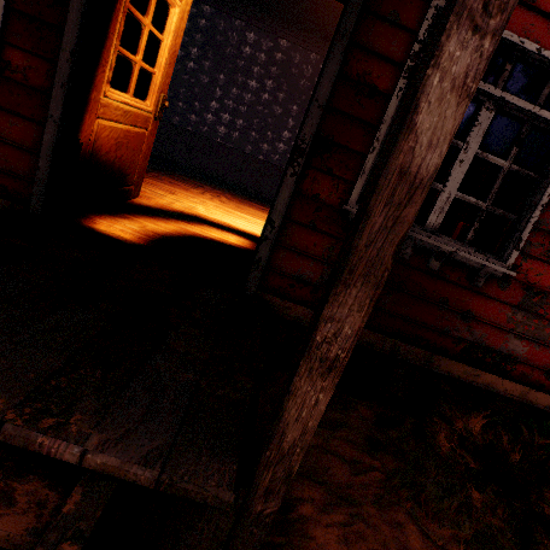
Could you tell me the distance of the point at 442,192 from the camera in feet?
9.52

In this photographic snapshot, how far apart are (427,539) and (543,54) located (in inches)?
127

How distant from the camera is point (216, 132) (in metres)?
10.3

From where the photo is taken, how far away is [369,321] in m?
3.18

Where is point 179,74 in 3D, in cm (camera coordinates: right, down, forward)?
(-240, -511, 1001)

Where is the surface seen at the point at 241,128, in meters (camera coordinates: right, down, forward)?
(-0.84, -3.88, 10.29)

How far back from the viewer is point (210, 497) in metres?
1.27

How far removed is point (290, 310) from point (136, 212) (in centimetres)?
198

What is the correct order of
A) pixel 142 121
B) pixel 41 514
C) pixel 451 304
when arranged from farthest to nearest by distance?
pixel 142 121 > pixel 451 304 > pixel 41 514

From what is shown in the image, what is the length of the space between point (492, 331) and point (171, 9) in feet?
13.5

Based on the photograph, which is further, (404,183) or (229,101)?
(229,101)

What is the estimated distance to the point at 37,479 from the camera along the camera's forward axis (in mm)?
1271

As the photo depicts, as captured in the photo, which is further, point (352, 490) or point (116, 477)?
point (352, 490)

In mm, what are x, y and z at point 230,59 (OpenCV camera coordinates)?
(-1072, -5440, 9848)

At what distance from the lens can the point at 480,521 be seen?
2298 mm

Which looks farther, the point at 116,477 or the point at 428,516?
the point at 428,516

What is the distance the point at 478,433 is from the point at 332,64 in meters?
2.99

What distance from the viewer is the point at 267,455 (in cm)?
136

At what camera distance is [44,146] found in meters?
2.80

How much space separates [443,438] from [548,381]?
1.33 metres

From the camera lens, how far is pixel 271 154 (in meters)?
10.4

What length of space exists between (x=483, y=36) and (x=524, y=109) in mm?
2177

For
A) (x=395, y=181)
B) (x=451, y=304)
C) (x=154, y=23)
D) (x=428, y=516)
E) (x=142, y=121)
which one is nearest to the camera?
(x=395, y=181)
